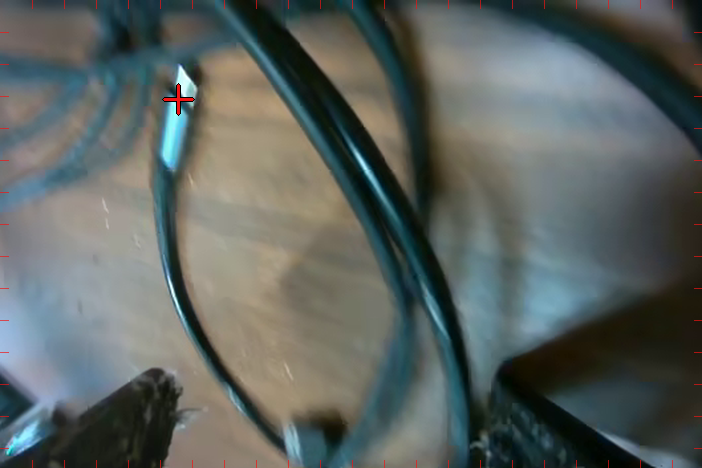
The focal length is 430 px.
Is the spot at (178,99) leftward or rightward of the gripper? left
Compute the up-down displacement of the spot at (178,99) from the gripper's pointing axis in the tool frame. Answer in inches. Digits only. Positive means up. 2.3
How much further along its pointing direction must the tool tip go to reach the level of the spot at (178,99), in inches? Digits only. 1.8
